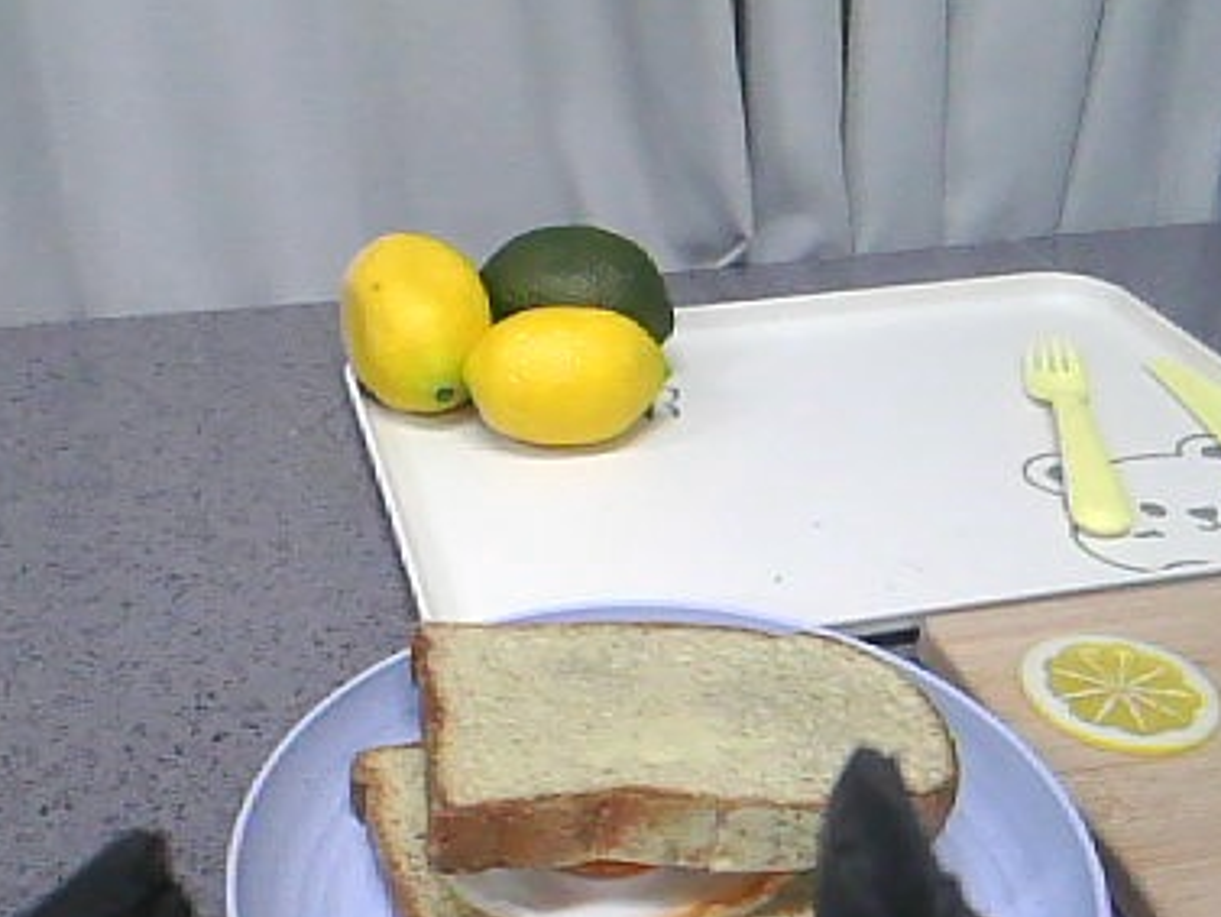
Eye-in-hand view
> To drag a selection box from the center of the sandwich to the center of the lemon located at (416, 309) in top-origin pixel coordinates, would the y displacement be positive or negative?
negative
> If this photo were rotated 90 degrees counterclockwise, would the lemon end up nearer the bottom or top?
bottom
> If the lemon and the sandwich swapped places, would the lemon look bigger to the camera afterward?
yes
